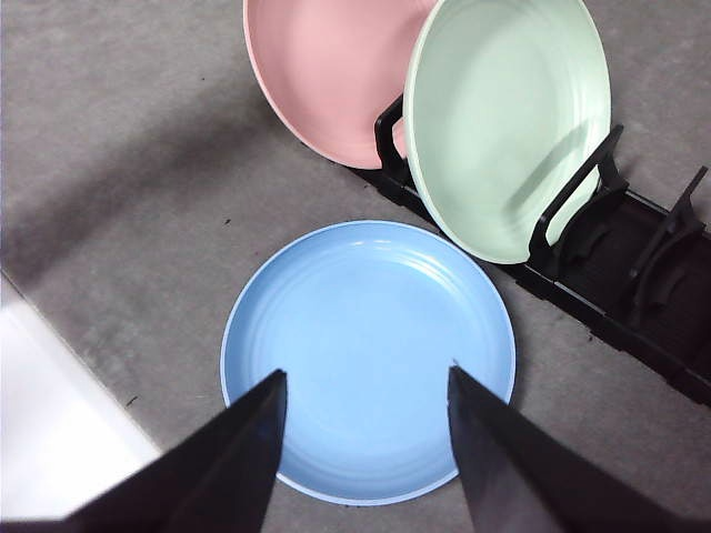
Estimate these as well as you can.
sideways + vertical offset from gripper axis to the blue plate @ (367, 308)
2 mm to the right / 95 mm down
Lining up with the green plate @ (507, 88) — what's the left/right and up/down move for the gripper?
104 mm to the right / 60 mm up
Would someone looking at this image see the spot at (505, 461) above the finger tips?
No
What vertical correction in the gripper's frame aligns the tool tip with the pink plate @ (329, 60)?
79 mm up
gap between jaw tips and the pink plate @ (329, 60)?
About 349 mm
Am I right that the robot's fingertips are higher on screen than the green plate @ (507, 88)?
No
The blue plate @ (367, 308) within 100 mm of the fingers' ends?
No
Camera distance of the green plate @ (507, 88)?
About 369 mm
